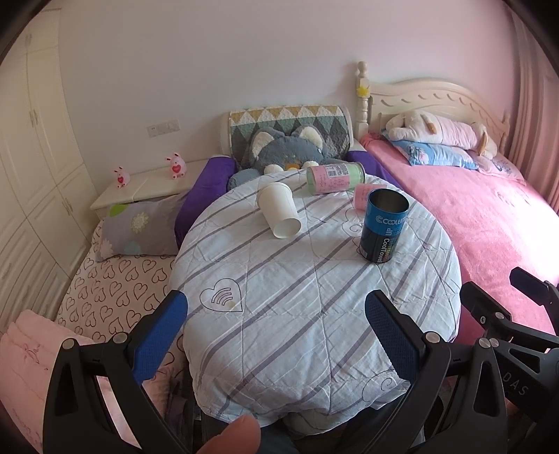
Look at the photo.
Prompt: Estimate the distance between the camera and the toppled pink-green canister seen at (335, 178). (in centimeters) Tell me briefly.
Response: That's 46.5 centimeters.

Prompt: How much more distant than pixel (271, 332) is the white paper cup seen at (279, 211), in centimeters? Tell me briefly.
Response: By about 11.6 centimeters.

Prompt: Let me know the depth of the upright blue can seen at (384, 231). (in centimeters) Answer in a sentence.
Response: The upright blue can seen at (384, 231) sits about 28.5 centimeters away.

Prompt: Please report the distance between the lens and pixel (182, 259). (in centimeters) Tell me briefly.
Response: Approximately 37.8 centimeters.

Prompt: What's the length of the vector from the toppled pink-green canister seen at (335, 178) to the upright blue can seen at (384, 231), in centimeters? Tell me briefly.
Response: It comes to 21.7 centimeters.

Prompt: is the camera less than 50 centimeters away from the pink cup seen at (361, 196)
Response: yep

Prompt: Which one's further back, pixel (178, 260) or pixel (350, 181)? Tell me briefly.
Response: My answer is pixel (350, 181).

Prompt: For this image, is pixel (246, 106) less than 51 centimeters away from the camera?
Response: nope

